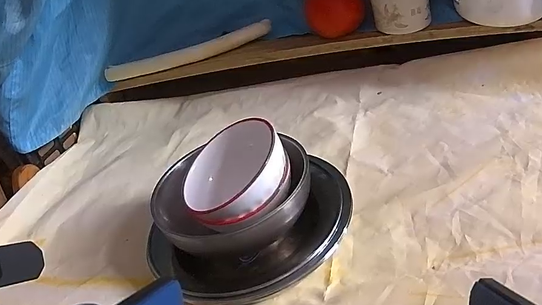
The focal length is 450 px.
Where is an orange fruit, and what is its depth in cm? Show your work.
Position in the image: (332, 5)
Endpoints: (304, 13), (363, 3)
Size in pixels = √((363 - 304)² + (13 - 3)²) = 60 px
Actual size ≈ 6.9 cm
Depth = focal length × actual size / size in pixels = 450 × 6.9 / 60 = 51.8 cm
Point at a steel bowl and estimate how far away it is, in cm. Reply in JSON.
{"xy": [187, 234], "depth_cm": 29.8}
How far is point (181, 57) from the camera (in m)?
0.542
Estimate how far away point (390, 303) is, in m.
0.270
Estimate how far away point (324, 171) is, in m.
0.362
